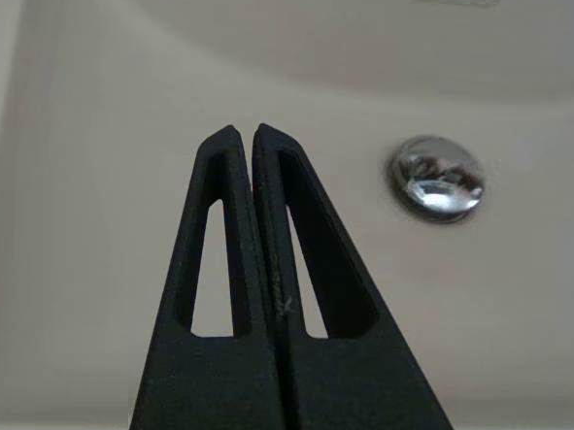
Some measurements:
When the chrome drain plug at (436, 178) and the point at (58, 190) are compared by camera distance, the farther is the chrome drain plug at (436, 178).
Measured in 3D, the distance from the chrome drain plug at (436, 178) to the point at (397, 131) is 55 millimeters.
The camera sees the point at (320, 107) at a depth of 496 millimeters.
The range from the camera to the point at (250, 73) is 478 millimeters.
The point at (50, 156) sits 330 millimeters from the camera.
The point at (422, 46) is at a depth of 493 millimeters.
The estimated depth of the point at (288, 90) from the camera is 490 millimeters.
